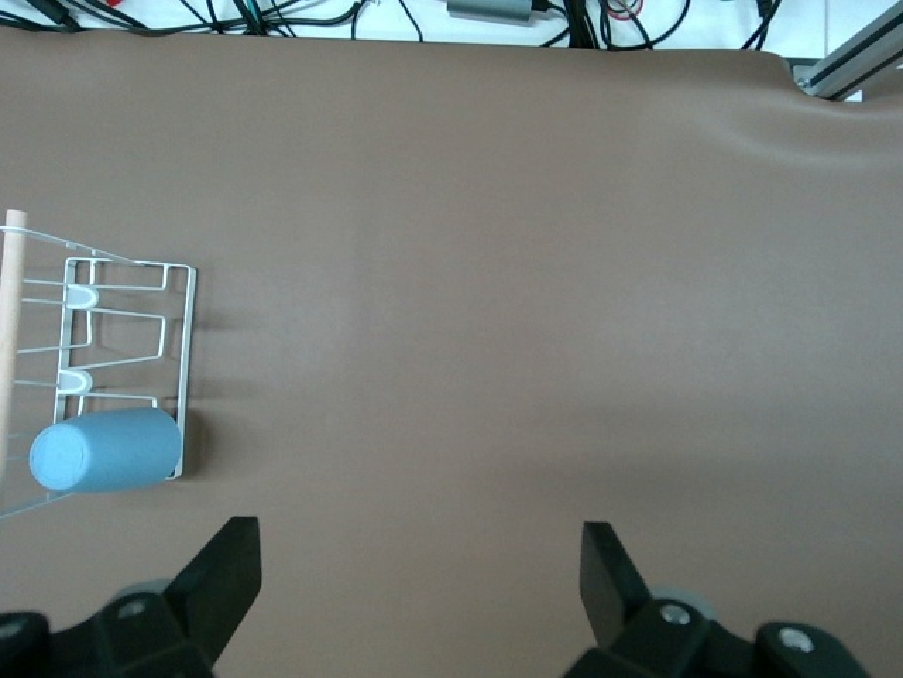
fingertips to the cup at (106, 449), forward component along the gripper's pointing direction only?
27.5 cm.
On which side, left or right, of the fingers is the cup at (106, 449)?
Left.
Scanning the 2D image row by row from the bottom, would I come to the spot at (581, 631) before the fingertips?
Yes.
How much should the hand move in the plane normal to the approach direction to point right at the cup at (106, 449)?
Left 27.6 cm, down 4.8 cm.
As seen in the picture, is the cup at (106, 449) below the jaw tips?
No.
